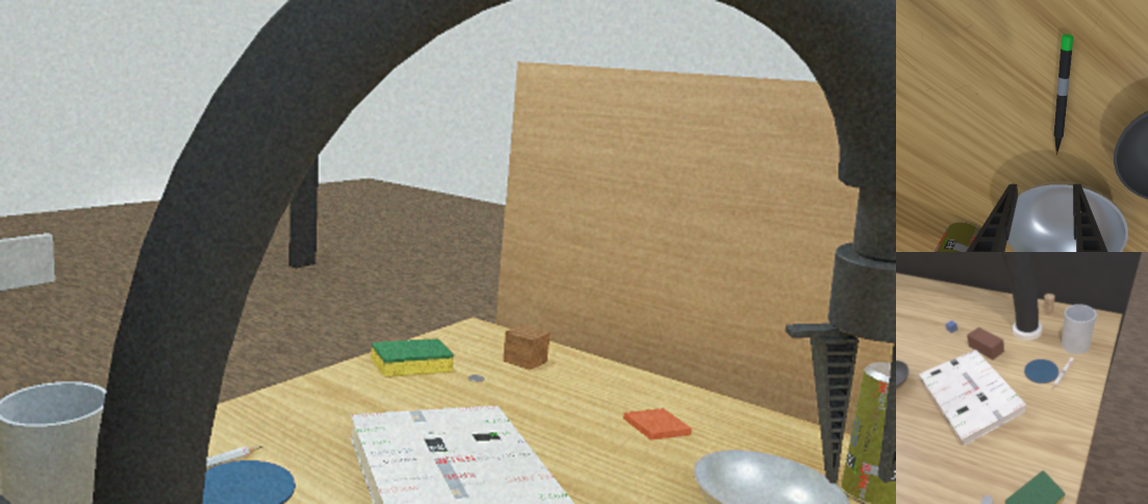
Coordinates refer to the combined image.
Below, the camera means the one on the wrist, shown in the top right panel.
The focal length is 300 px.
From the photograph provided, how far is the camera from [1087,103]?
27.4cm

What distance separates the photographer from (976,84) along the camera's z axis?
0.957 feet

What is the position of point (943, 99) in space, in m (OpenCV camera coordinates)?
(-0.072, -0.024, 0.308)

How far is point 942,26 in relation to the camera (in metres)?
0.272

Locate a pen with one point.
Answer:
(1063, 88)

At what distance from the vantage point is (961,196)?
36.9 cm

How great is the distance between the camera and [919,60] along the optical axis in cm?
29.3

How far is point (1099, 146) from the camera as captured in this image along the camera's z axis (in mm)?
293

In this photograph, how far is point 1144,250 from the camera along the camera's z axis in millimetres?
352

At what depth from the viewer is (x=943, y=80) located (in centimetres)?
29.7
